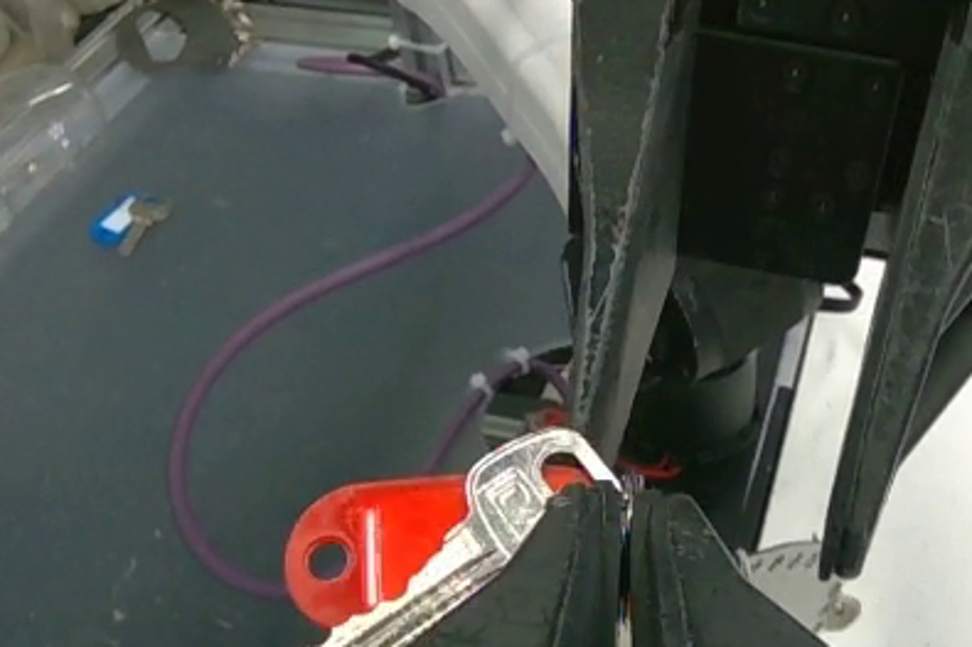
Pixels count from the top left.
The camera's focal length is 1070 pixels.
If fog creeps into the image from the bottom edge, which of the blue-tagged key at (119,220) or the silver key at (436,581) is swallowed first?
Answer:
the silver key
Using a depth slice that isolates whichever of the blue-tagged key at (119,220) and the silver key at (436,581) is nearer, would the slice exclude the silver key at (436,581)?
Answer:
no
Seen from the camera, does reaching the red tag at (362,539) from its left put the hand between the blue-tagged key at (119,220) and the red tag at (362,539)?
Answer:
yes
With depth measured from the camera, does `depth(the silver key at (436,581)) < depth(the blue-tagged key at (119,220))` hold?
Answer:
yes
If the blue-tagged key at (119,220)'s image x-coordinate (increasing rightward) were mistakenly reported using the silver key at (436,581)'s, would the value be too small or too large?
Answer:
too large
